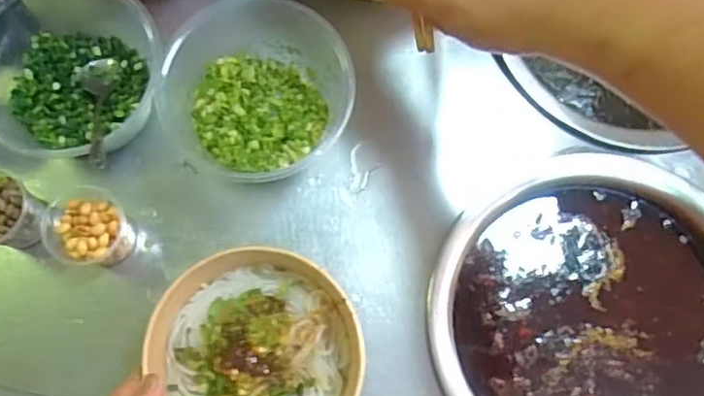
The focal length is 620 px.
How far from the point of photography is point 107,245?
0.448m

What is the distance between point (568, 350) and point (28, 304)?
44.1 centimetres

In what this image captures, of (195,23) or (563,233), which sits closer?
(195,23)

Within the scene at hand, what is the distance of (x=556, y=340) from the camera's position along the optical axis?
0.518 m

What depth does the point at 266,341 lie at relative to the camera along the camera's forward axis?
0.417 metres

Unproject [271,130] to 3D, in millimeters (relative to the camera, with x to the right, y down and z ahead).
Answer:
(-66, -55, 502)

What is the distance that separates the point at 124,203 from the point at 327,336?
0.202 meters

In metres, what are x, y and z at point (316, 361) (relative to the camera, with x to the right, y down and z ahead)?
(-0.026, 0.115, 0.433)

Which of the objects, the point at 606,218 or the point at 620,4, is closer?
the point at 620,4

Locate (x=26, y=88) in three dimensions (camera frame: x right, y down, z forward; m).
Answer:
(-0.263, -0.089, 0.488)

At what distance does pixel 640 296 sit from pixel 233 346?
0.337 metres

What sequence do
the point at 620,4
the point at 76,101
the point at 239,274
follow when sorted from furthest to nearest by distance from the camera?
the point at 76,101
the point at 239,274
the point at 620,4

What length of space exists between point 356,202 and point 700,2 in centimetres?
28.3

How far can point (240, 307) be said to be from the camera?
434 millimetres

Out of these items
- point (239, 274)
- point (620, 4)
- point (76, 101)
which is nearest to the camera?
point (620, 4)

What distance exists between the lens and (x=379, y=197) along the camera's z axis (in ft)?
1.673

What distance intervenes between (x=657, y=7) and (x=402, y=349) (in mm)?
292

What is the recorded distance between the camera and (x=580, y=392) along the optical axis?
50.8 cm

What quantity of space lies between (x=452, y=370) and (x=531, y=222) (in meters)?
0.141

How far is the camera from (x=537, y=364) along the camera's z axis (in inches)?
20.14

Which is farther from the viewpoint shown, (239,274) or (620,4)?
(239,274)

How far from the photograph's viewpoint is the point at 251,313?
1.416 ft

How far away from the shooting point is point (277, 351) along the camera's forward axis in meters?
0.419
